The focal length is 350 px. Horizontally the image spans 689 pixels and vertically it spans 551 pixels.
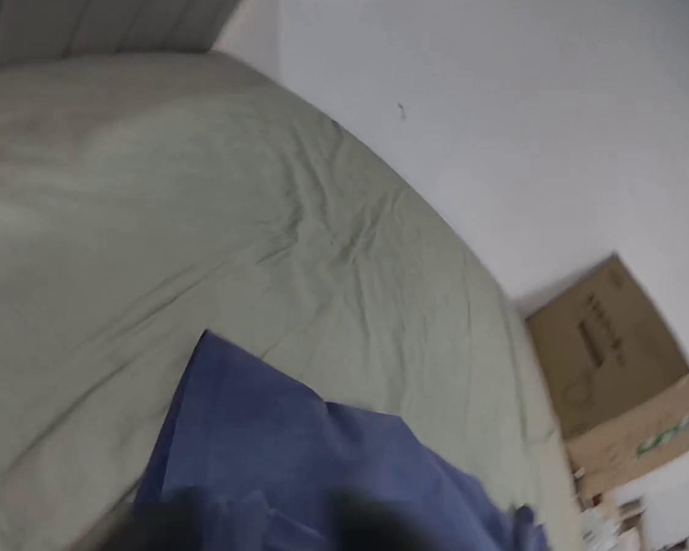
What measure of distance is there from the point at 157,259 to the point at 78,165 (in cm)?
12.9

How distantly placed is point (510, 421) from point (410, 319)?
311 mm

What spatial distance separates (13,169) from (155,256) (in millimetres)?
153

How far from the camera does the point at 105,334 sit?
0.557ft

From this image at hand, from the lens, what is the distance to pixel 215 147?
425 mm

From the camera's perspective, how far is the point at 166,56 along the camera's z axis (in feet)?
2.04

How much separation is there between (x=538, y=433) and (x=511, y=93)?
0.95 meters

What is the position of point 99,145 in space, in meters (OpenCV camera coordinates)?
(-0.232, -0.145, 0.280)

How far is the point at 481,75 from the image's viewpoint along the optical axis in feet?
3.10

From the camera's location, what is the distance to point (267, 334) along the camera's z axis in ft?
0.88

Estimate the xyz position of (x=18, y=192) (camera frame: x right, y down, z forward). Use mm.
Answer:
(-235, -79, 182)

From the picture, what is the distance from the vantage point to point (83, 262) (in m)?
0.19

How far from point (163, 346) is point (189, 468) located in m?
0.08

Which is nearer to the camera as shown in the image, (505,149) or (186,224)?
(186,224)

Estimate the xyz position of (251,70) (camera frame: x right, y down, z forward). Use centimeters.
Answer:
(-24.3, -64.5, 95.2)

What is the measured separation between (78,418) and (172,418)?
0.179 feet

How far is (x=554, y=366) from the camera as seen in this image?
1.11 metres

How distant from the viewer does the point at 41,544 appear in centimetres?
7.6

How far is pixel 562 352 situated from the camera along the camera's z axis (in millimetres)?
1123

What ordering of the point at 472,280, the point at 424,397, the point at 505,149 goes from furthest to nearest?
the point at 505,149 > the point at 472,280 > the point at 424,397

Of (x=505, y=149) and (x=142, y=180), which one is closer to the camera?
(x=142, y=180)

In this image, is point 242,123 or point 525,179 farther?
point 525,179

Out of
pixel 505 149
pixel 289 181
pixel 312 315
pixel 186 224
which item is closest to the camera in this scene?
pixel 186 224
